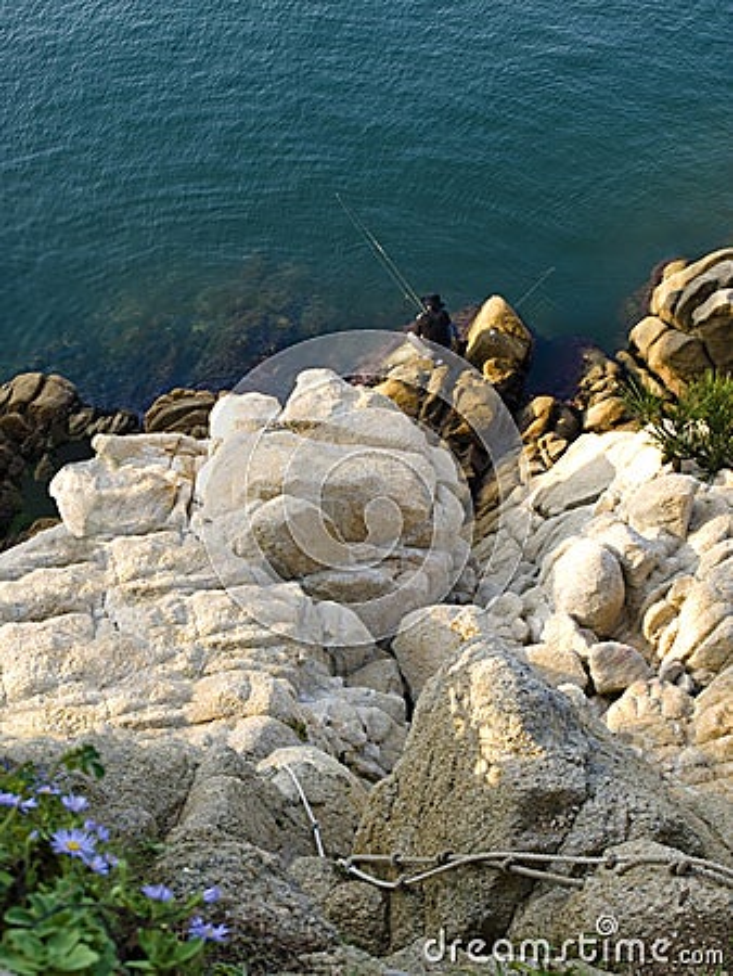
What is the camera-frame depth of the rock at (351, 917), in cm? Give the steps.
Opposite edges: (356, 881), (356, 946)
Real size across the line of sight ≈ 24.4 cm
Apparent size = 946 - 881 = 65 px
Focal length ≈ 1200 px
Depth = focal length * real size / apparent size = 1200 * 24.4 / 65 = 450.5 cm
